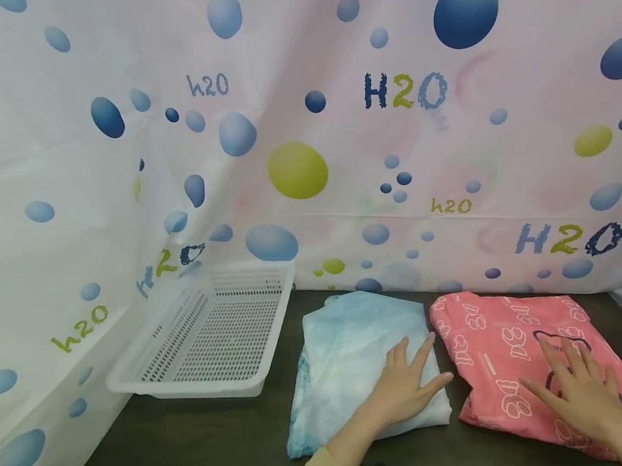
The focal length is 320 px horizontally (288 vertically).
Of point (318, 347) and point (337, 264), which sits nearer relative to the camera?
point (318, 347)

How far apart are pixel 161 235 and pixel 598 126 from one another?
810mm

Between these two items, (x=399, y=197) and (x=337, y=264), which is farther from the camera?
(x=337, y=264)

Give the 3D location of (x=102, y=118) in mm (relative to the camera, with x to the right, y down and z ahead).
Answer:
(-292, -180, 484)

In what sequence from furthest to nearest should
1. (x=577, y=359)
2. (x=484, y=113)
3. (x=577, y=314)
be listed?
(x=577, y=314)
(x=484, y=113)
(x=577, y=359)

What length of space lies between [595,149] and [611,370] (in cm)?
38.9

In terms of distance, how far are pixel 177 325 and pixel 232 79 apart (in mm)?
550

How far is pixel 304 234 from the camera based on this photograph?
722mm

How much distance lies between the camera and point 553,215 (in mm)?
570

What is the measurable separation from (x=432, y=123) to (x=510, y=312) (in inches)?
16.99

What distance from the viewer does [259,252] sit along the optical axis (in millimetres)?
765

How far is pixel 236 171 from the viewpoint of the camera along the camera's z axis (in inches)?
26.50

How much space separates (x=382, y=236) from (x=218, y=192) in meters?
0.353

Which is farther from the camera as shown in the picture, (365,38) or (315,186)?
(315,186)

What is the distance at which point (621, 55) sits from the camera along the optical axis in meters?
0.405

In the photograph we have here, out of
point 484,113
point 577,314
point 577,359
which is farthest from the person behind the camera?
point 577,314

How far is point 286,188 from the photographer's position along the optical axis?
665 mm

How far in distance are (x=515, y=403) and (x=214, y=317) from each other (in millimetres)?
625

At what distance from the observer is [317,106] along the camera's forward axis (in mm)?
555

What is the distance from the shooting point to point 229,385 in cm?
50.1

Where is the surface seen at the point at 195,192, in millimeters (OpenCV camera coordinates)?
(-221, -86, 643)

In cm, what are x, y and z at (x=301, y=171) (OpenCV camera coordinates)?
(-1.7, -13.7, 63.5)

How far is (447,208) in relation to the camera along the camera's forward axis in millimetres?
610
